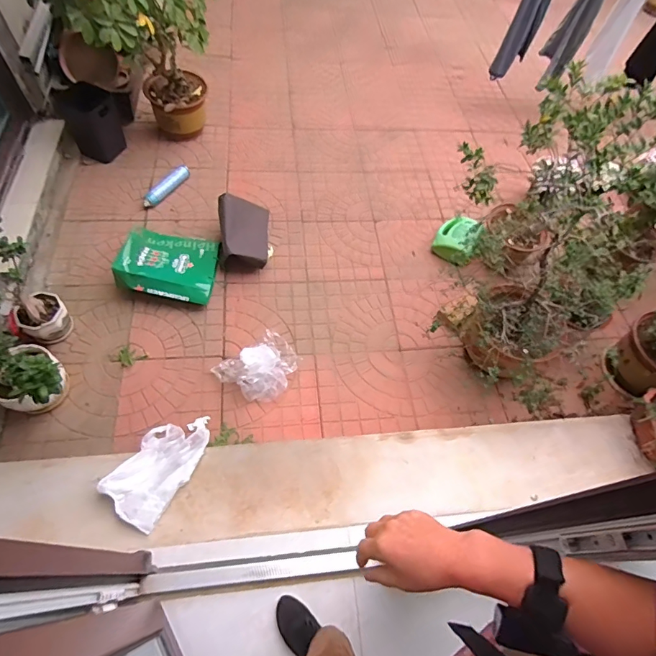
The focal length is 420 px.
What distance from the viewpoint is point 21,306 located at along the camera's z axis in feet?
5.700

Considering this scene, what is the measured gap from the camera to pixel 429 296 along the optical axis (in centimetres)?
220.1

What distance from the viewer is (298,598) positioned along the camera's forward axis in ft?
4.015

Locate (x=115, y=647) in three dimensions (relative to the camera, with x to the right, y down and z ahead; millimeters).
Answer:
(-478, 718, 941)

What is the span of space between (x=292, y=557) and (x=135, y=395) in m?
0.970

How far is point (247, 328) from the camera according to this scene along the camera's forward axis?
2018 millimetres

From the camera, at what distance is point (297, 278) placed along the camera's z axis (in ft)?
7.271

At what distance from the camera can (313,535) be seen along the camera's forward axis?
132.9 centimetres

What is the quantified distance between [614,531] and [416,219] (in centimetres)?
235.8

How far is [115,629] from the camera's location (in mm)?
962

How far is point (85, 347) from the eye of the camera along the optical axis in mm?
1900

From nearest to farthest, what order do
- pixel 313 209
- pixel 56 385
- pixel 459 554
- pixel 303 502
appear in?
1. pixel 459 554
2. pixel 56 385
3. pixel 303 502
4. pixel 313 209

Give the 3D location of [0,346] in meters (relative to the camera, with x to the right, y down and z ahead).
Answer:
(-1.137, 0.064, 1.450)

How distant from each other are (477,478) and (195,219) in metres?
1.908

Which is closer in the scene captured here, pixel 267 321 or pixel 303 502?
pixel 303 502

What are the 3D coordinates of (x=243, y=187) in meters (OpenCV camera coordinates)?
(-0.535, -0.891, 2.648)

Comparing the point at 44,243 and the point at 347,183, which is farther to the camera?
the point at 347,183

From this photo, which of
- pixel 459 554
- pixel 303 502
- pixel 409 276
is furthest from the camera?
pixel 409 276

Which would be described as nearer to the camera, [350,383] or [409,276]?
[350,383]

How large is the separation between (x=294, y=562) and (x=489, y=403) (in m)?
1.116

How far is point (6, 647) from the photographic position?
729mm

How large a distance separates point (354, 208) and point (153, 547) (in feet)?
6.692

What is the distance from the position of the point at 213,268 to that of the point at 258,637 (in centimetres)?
155.2
